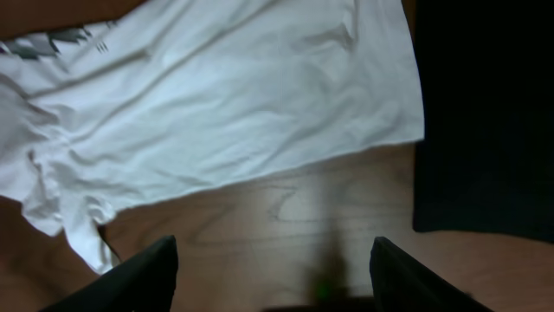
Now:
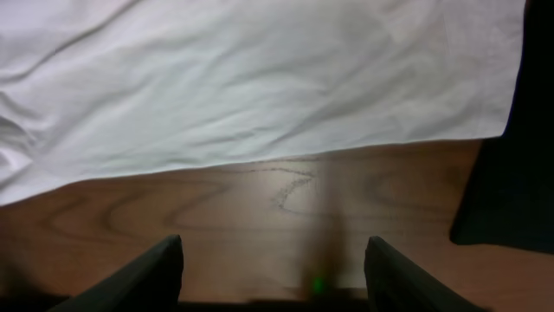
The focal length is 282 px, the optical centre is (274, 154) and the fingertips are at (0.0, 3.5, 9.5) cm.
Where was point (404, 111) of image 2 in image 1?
[354, 126]
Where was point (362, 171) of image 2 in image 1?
[332, 180]
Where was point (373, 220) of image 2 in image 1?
[350, 220]
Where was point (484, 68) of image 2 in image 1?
[398, 90]
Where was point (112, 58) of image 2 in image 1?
[146, 115]
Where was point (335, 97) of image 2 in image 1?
[303, 123]
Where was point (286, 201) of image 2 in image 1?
[279, 212]
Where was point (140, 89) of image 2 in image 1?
[166, 134]
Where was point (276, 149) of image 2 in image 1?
[267, 167]
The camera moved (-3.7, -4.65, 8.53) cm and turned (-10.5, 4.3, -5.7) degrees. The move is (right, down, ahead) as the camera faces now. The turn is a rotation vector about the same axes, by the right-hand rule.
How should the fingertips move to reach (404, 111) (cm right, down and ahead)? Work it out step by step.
In image 1: (354, 126)
Lens distortion: small
With the camera's turn undone = (354, 126) rotated by (10.5, -4.3, 5.7) degrees = (339, 81)
Parallax in x = 339 − 404 = -65 px
Pixels from centre = 339 − 274 = 65 px
Depth = (focal length × move right − pixels from centre × move ahead) / parallax = (282 × (-3.7) − 65 × 8.53) / (-65) = (-1043.4 − 554.45) / (-65) = -1597.85 / (-65) = 24.6 cm
Right of the camera = (x − centre x) × depth / focal length = (404 − 274) × 24.6 / 282 = 11.3 cm
Down from the camera = (y − centre y) × depth / focal length = (111 − 154) × 24.6 / 282 = -3.8 cm
Offset = (right, down, depth) − fingertips = (11.3, -3.8, 24.6) − (0.0, 3.5, 9.5) = (11.3, -7.3, 15.1) cm
Is that point where the fingertips would close? no
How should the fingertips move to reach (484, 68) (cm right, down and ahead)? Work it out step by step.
In image 1: (398, 90)
Lens distortion: small
With the camera's turn undone = (398, 90) rotated by (10.5, -4.3, 5.7) degrees = (388, 48)
Parallax in x = 388 − 484 = -96 px
Pixels from centre = 388 − 274 = 114 px
Depth = (focal length × move right − pixels from centre × move ahead) / parallax = (282 × (-3.7) − 114 × 8.53) / (-96) = (-1043.4 − 972.42) / (-96) = -2015.82 / (-96) = 21.0 cm
Right of the camera ≈ 15.9 cm
Down from the camera ≈ -6.5 cm
Offset = (right, down, depth) − fingertips = (15.9, -6.5, 21.0) − (0.0, 3.5, 9.5) = (15.9, -10.0, 11.5) cm
Is that point where the fingertips would close? no
